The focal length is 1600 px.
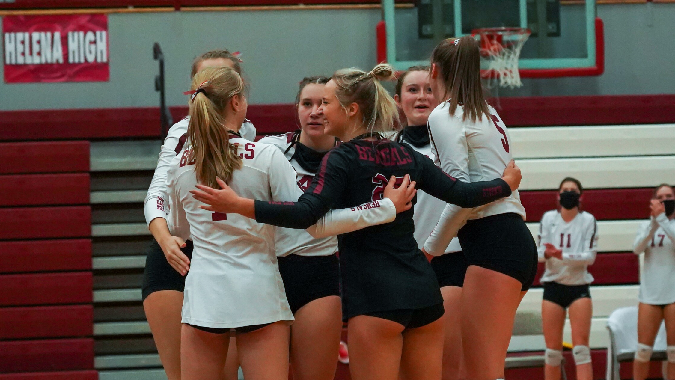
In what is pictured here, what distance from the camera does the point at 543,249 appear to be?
41.0 ft

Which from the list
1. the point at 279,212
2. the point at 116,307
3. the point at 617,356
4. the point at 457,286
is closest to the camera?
the point at 279,212

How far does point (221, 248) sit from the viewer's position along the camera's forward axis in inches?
209

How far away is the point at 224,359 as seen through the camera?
17.9 feet

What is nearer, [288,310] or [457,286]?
[288,310]

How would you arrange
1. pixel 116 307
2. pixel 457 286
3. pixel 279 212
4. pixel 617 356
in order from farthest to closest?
pixel 116 307, pixel 617 356, pixel 457 286, pixel 279 212

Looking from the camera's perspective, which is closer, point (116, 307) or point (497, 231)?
point (497, 231)

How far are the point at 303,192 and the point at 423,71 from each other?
6.40 ft

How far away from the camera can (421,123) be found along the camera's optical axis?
7.25 meters

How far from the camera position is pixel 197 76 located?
5.77 meters

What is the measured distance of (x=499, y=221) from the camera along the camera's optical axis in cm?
599

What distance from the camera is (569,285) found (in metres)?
12.6

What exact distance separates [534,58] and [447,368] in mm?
9685

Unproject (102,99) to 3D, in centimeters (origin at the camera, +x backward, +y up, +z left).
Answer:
(-1670, 94, 245)

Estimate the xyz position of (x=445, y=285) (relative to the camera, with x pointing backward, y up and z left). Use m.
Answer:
(-6.77, -0.40, -0.46)

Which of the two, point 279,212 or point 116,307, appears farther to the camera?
point 116,307

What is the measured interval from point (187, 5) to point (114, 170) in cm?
227

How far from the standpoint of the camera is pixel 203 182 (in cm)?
524

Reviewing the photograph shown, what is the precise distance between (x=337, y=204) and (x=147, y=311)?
1150 mm

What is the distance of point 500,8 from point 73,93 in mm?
4501

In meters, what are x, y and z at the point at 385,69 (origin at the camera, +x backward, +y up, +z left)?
(-5.76, 0.44, -0.17)

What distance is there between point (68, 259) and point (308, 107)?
882 cm

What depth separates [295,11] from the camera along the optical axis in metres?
17.0
